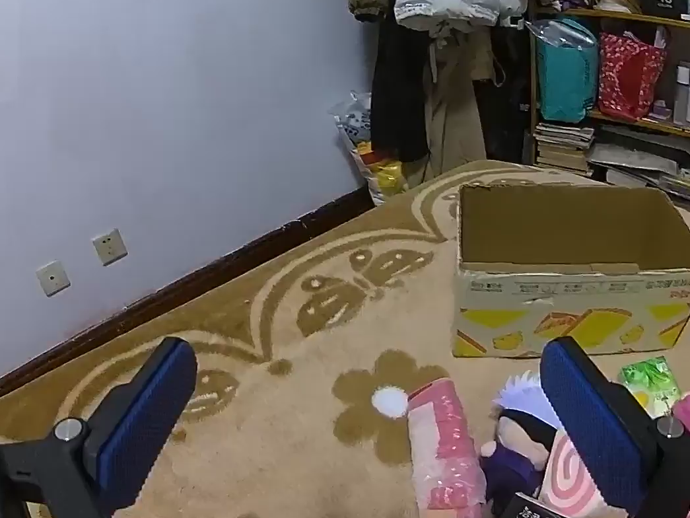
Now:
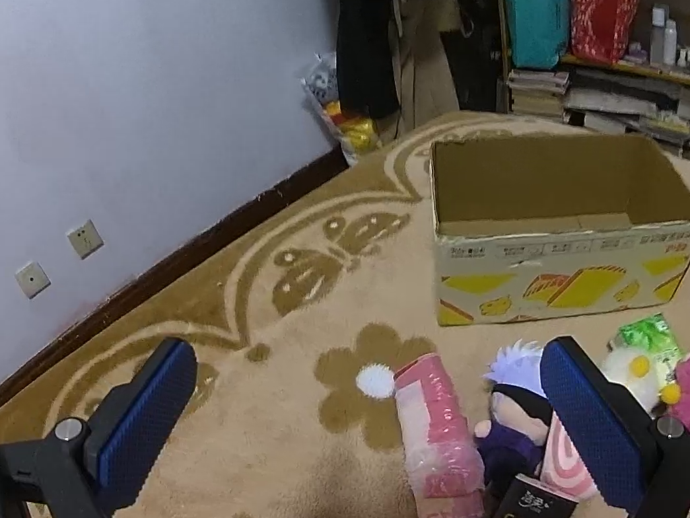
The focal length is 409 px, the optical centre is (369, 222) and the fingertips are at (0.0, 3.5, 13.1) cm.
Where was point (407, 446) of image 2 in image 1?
[415, 461]
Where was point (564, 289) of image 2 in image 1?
[572, 328]
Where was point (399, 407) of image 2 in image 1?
[410, 426]
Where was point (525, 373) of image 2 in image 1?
[531, 401]
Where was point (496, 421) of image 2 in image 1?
[501, 444]
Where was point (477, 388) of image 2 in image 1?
[485, 416]
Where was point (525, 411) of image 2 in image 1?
[528, 436]
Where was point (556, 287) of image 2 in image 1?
[565, 326]
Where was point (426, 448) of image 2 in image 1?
[434, 464]
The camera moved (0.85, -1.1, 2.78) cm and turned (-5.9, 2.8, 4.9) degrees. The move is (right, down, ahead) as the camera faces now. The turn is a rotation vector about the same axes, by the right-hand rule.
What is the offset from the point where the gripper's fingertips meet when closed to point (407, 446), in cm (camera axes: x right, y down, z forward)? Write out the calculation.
Same point in image 1: (415, 461)
Lens distortion: too large to triangulate
Depth ≈ 25.9 cm
Right of the camera ≈ 2.7 cm
Down from the camera ≈ 15.9 cm
Offset = (right, down, depth) - fingertips = (2.7, 15.9, 25.9) - (0.0, 3.5, 13.1) = (2.7, 12.4, 12.8) cm
Between the fingers? no
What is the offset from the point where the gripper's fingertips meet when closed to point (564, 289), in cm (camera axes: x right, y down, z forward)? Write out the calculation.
Same point in image 1: (572, 328)
Lens distortion: too large to triangulate
Depth ≈ 31.5 cm
Right of the camera ≈ 16.5 cm
Down from the camera ≈ 5.7 cm
Offset = (right, down, depth) - fingertips = (16.5, 5.7, 31.5) - (0.0, 3.5, 13.1) = (16.5, 2.2, 18.4) cm
Between the fingers? no
